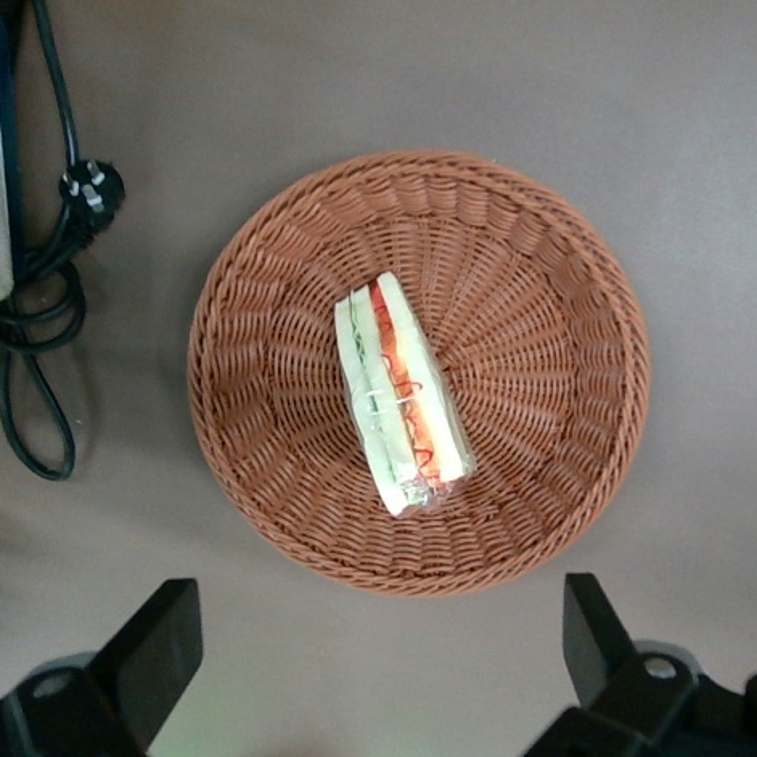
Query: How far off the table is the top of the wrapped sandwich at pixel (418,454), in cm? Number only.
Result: 12.7
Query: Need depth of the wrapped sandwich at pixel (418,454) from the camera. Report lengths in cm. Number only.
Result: 33.9
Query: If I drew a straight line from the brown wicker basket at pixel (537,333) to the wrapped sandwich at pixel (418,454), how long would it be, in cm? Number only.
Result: 13.5
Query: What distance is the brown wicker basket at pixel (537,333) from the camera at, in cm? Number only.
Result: 42.6
